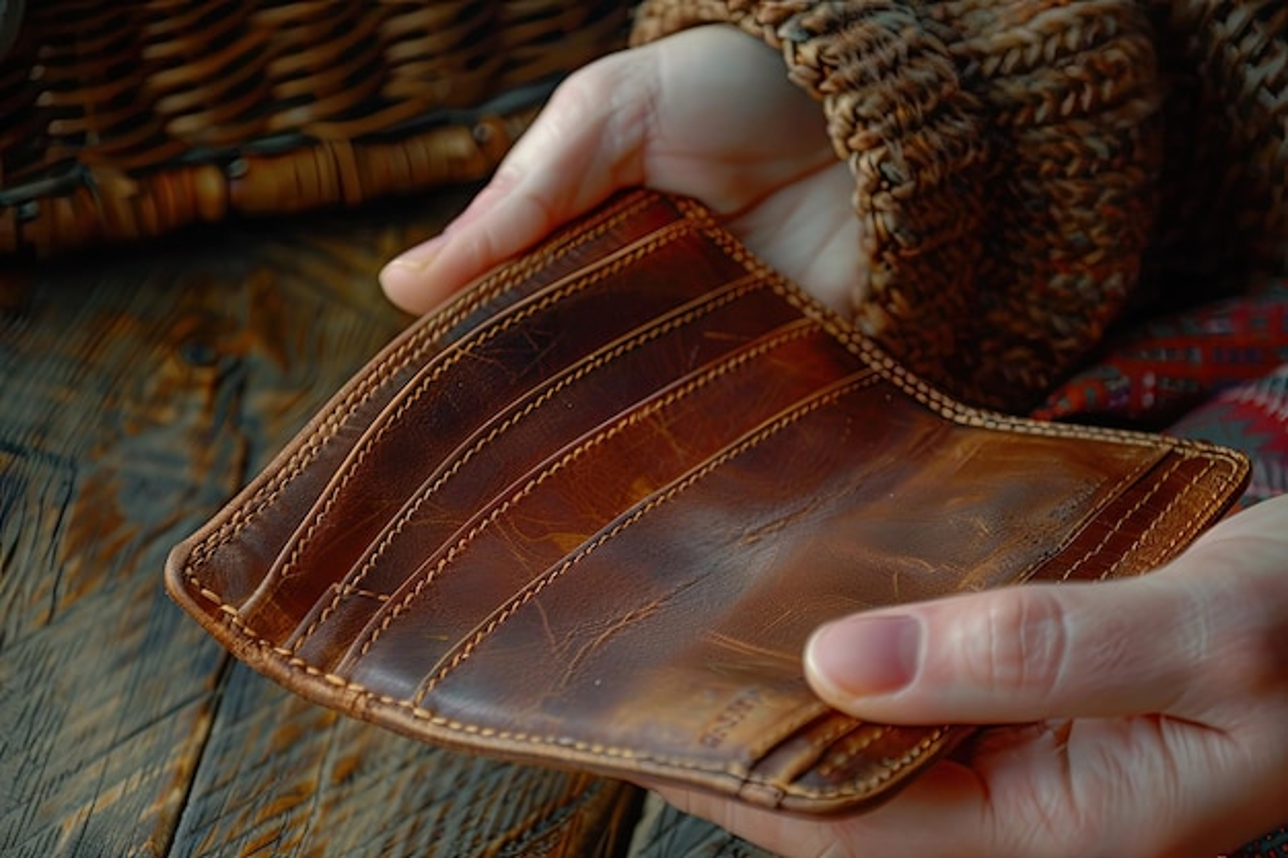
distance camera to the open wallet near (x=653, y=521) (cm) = 38
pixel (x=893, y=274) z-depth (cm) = 43
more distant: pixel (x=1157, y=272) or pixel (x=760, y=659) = pixel (x=1157, y=272)
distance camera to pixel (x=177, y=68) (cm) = 49
